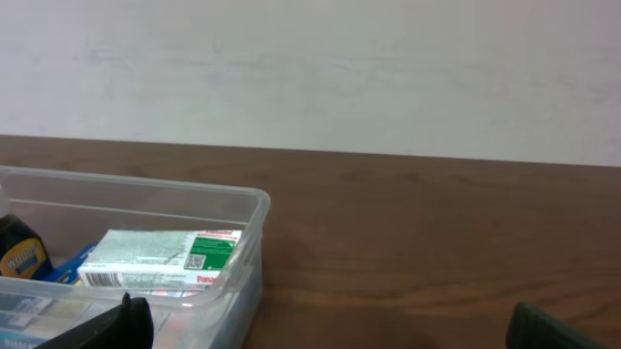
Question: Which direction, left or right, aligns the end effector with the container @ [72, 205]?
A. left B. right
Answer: A.

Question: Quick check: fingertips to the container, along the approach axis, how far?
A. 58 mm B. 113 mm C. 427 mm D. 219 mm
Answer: D.

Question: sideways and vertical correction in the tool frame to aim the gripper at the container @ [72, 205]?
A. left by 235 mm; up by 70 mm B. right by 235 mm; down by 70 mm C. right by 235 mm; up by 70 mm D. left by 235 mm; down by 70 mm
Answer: D.

